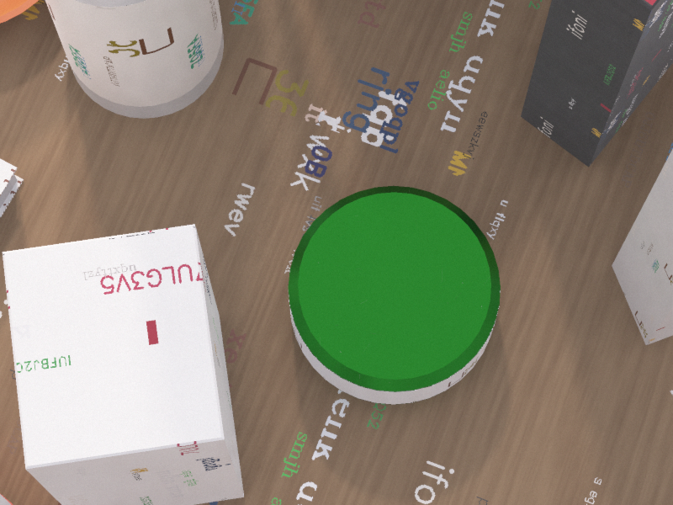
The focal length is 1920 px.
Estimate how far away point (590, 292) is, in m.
0.798
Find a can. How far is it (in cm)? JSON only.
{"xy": [394, 295], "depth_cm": 76.2}
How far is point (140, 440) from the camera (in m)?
0.643
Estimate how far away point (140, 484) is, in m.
0.706
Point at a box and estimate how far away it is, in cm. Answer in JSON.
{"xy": [122, 371], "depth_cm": 65.0}
